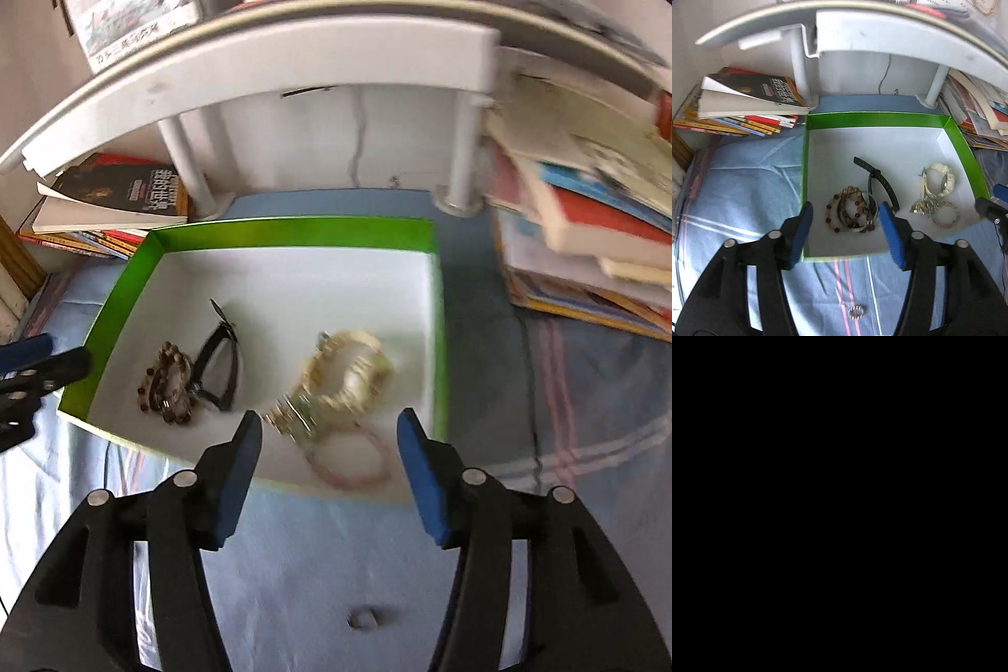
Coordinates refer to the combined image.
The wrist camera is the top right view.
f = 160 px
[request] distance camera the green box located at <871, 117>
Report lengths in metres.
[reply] 0.252 m.
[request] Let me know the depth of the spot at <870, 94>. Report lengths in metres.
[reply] 0.428 m.
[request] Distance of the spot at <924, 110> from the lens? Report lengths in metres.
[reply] 0.373 m.
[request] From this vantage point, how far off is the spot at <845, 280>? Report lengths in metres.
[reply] 0.183 m.
